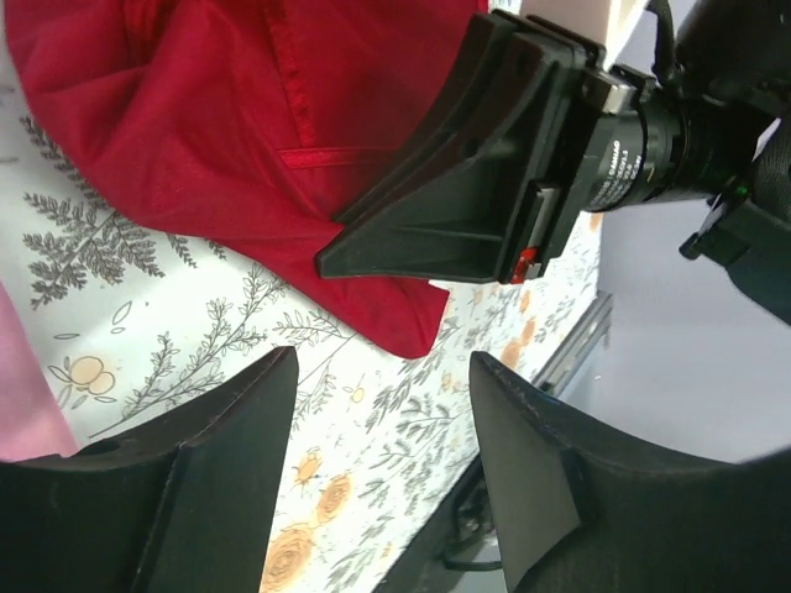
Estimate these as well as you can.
Give the horizontal offset in the image from the fingertips to the red napkin at (229, 122). -> left by 0.057 m
The gripper tips — how far from the larger pink cloth at (33, 429)? -> approx. 0.108 m
